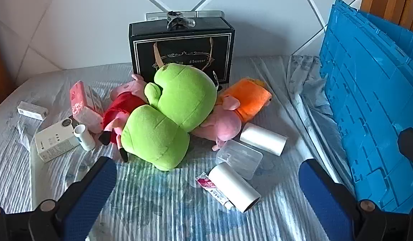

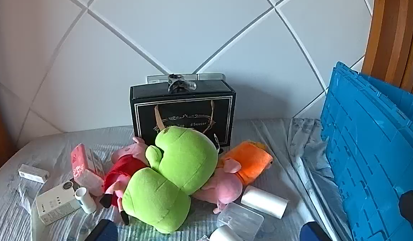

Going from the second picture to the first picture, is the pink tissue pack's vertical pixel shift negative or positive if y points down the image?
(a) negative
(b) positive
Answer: (a)
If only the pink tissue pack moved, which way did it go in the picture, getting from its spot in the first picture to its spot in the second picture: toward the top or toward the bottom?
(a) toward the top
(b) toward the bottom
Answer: (b)
